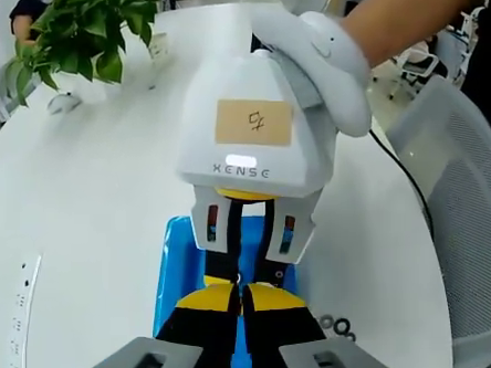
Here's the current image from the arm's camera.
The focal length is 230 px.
**which is deeper the tan label or the blue container**
the blue container

**What's the spatial distance between the tan label at 246,122 and the blue container at 181,260?**
7.9 in

**How long is the tan label from one end to the other?**
1.0 in

